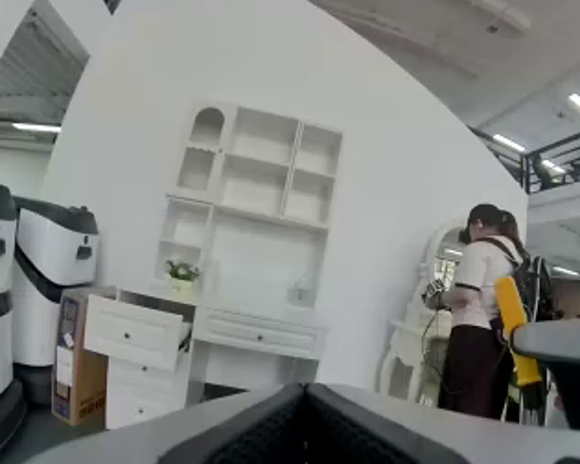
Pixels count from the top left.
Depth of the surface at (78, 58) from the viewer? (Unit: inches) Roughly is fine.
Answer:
around 73 inches
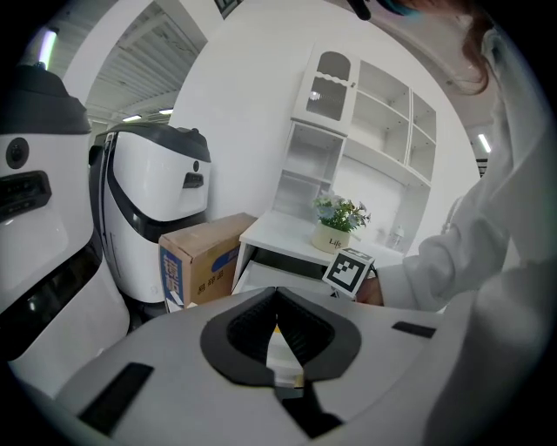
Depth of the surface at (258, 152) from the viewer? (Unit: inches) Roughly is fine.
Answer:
around 32 inches
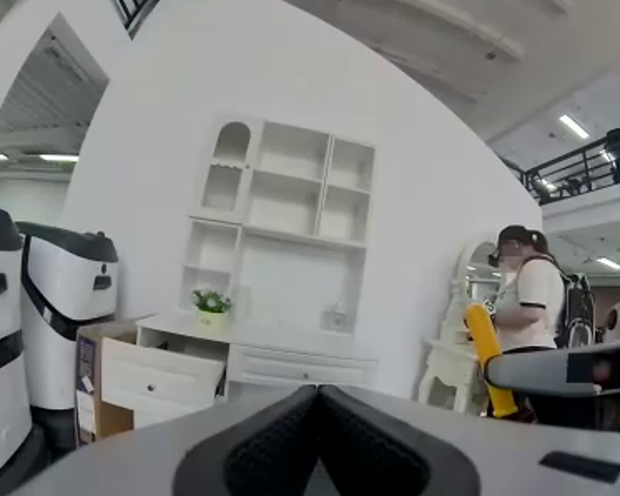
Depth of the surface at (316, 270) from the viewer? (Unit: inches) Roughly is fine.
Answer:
around 61 inches
